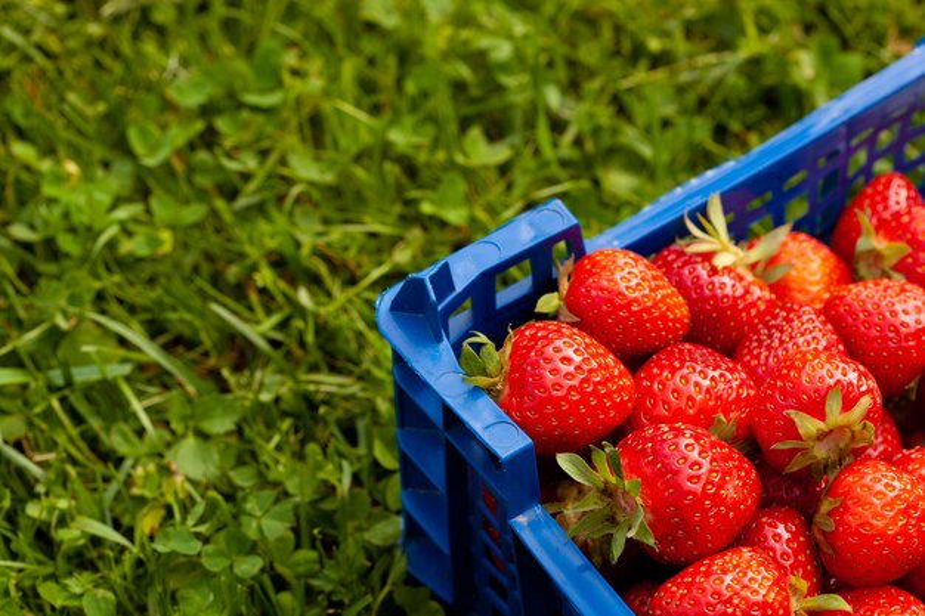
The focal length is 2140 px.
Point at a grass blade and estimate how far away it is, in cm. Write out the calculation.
Location: (151, 352)
Endpoints: (92, 312), (198, 392)
Span in pixels = √((198 − 92)² + (392 − 312)²) = 133 px
Real span ≈ 4.3 cm
Depth = focal length × real span ÷ span in pixels = 2140 × 4.3 ÷ 133 = 69.2 cm
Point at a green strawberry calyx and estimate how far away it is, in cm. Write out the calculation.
Location: (605, 501)
Endpoints: (577, 454), (622, 551)
Span in pixels = √((622 − 577)² + (551 − 454)²) = 107 px
Real span ≈ 2.7 cm
Depth = focal length × real span ÷ span in pixels = 2140 × 2.7 ÷ 107 = 54.0 cm
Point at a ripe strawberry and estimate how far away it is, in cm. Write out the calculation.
Location: (667, 492)
Endpoints: (563, 469), (758, 497)
Span in pixels = √((758 − 563)² + (497 − 469)²) = 197 px
Real span ≈ 4.9 cm
Depth = focal length × real span ÷ span in pixels = 2140 × 4.9 ÷ 197 = 53.2 cm
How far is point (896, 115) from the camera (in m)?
0.676
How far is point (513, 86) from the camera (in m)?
0.797
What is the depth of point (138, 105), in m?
0.780
